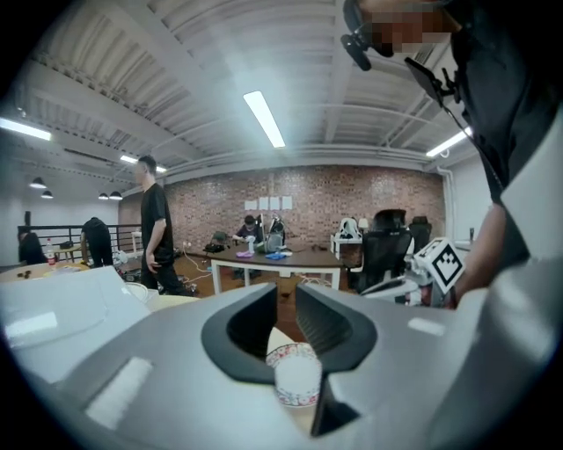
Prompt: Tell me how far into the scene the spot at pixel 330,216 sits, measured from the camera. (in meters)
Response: 2.92 m

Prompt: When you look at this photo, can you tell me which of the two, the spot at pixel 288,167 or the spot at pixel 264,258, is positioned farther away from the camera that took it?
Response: the spot at pixel 288,167

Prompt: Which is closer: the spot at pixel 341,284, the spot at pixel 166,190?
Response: the spot at pixel 341,284

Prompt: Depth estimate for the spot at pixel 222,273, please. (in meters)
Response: 2.36 m

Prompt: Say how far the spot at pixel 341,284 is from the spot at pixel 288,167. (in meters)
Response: 2.69 m

